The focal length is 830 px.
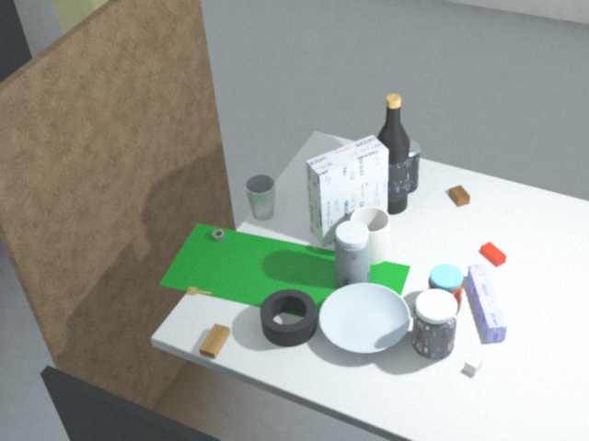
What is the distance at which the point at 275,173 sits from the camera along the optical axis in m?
3.229

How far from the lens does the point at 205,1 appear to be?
428.4 centimetres

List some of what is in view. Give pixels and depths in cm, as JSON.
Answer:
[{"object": "cup", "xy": [261, 196], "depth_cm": 187.3}]

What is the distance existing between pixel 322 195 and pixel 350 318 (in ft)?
0.873

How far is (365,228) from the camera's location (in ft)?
5.554

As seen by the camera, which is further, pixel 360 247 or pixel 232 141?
pixel 232 141

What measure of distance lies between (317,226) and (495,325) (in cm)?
45.7

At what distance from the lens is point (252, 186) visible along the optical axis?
1.927 meters

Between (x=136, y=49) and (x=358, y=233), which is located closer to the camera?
(x=358, y=233)

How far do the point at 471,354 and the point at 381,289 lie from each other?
0.767ft

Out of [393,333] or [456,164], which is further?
[456,164]

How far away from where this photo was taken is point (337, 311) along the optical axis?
5.593ft

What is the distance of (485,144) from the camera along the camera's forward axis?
3276 millimetres

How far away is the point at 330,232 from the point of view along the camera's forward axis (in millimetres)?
1843

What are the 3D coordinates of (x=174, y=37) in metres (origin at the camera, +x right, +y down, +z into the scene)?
(-0.294, -0.449, 2.034)

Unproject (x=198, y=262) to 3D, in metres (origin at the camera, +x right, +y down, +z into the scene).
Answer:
(-0.214, 0.093, 1.851)

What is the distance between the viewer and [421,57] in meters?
3.767

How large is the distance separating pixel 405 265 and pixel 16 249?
2.704ft
